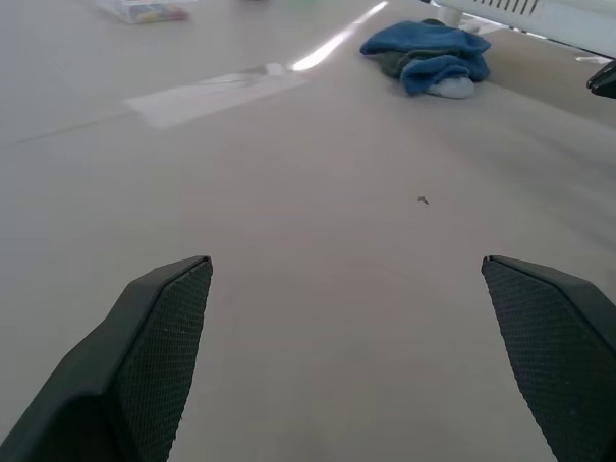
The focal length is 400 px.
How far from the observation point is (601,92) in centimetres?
26.1

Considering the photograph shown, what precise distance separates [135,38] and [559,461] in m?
0.531

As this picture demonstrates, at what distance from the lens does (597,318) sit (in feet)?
0.213

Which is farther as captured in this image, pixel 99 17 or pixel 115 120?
pixel 99 17

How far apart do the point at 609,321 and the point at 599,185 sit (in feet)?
1.003

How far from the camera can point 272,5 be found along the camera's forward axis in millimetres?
646

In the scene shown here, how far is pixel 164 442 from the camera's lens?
69 mm

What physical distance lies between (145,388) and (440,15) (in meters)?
0.640

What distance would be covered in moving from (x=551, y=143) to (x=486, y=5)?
22.4 centimetres

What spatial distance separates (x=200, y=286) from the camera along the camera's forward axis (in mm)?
93

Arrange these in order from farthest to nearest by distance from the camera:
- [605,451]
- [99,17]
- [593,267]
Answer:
[99,17], [593,267], [605,451]

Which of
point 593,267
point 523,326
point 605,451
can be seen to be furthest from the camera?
point 593,267

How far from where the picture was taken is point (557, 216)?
0.272 m

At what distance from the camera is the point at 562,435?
0.069 m

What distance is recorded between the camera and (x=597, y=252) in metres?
0.245

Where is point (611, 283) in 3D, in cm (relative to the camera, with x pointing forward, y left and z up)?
(22.4, -17.1, -3.0)

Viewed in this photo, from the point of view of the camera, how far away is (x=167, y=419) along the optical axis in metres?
0.071

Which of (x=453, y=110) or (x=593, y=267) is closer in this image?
(x=593, y=267)

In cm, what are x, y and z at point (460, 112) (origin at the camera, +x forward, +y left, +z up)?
(39.4, -14.9, 11.6)

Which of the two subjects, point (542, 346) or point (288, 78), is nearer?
point (542, 346)

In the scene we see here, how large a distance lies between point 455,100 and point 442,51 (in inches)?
2.50

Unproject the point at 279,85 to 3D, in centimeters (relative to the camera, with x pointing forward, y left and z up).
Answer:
(39.8, 2.8, 14.2)
